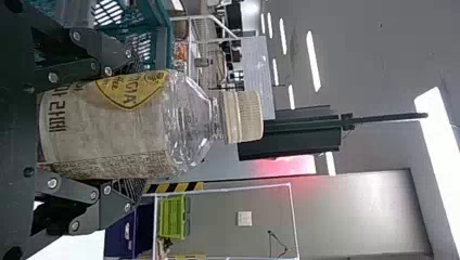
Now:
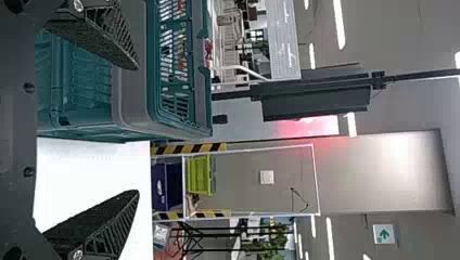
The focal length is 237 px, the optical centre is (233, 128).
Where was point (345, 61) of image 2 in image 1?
[322, 102]
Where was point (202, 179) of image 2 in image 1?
[175, 221]
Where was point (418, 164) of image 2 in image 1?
[393, 204]
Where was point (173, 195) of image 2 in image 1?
[141, 240]
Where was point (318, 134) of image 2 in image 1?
[297, 173]
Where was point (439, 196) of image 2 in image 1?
[417, 237]
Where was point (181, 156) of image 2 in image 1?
[154, 196]
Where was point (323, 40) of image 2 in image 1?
[301, 83]
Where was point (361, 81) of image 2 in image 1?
[331, 123]
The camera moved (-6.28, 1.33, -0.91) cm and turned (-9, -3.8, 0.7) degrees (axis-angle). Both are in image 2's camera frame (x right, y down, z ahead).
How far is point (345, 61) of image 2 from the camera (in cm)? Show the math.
Match in image 1: (322, 102)
Lens distortion: small
Without the rotation = (322, 102) rotated by (9, 3.8, -0.7) degrees = (343, 61)
Disparity in x = 343 - 345 = -2 px, too small to triangulate
Depth: about 417.6 cm
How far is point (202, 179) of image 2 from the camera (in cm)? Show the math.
Match in image 1: (175, 221)
Lens distortion: small
Without the rotation = (175, 221) rotated by (9, 3.8, -0.7) degrees = (195, 180)
Disparity in x = 195 - 202 = -7 px, too small to triangulate
Depth: about 200.7 cm
